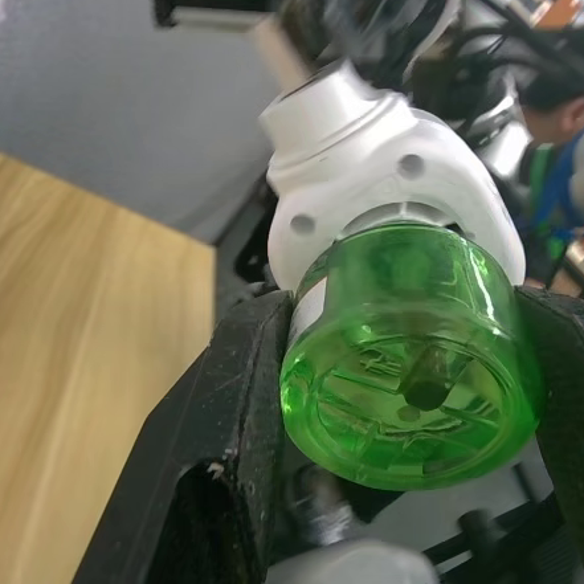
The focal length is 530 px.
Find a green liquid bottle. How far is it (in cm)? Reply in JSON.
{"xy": [411, 384], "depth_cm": 8.4}
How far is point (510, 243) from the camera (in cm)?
11.9
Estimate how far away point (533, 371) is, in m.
0.081
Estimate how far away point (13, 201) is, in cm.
44.0
